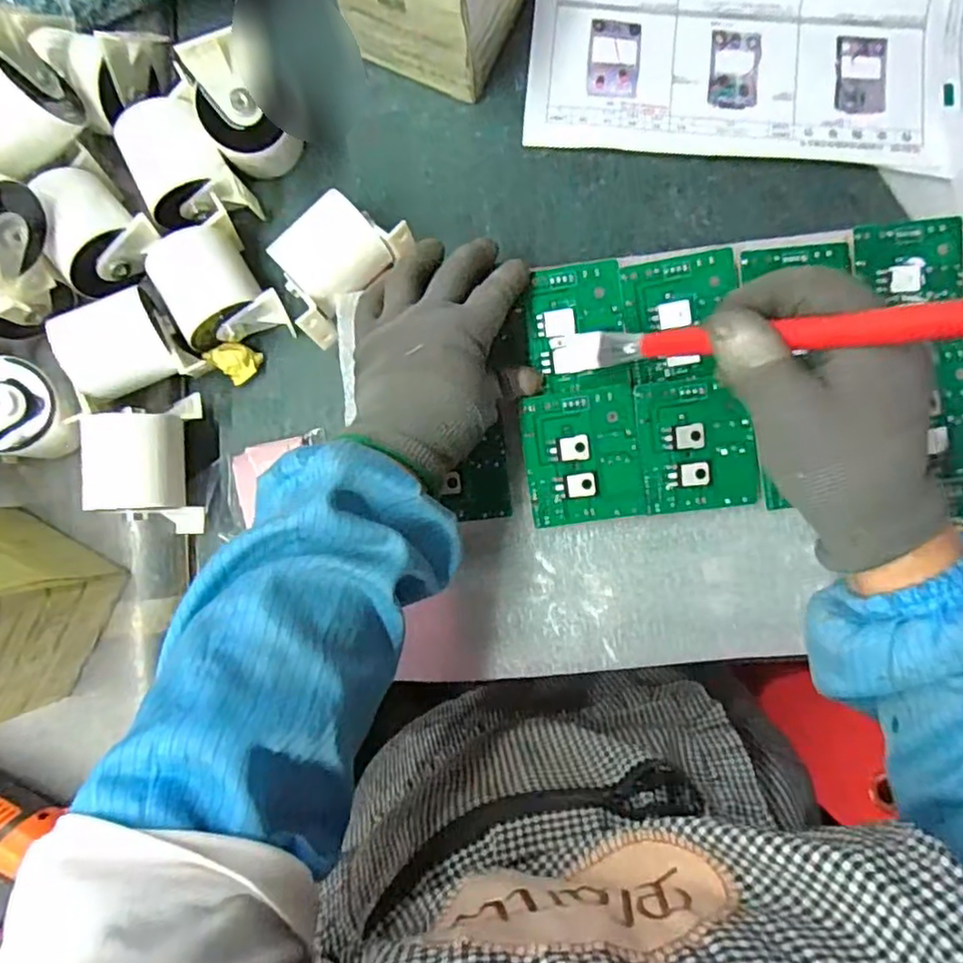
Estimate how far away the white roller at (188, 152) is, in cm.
46.9
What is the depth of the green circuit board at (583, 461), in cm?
41.5
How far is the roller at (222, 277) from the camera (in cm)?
45.5
